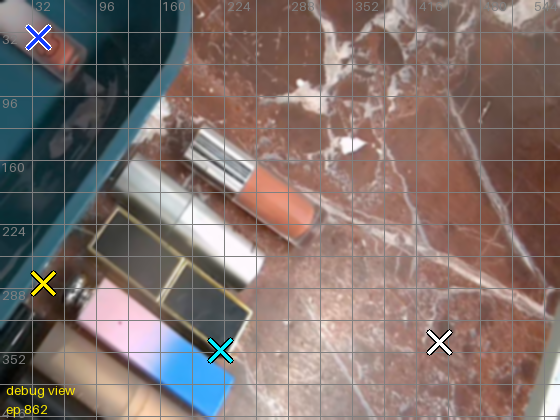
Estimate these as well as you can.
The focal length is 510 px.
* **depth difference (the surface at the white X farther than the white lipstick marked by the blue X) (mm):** 72
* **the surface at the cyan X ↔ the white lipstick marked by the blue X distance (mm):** 159
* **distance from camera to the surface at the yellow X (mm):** 211
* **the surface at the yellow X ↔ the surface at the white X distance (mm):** 206
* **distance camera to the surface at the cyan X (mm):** 217
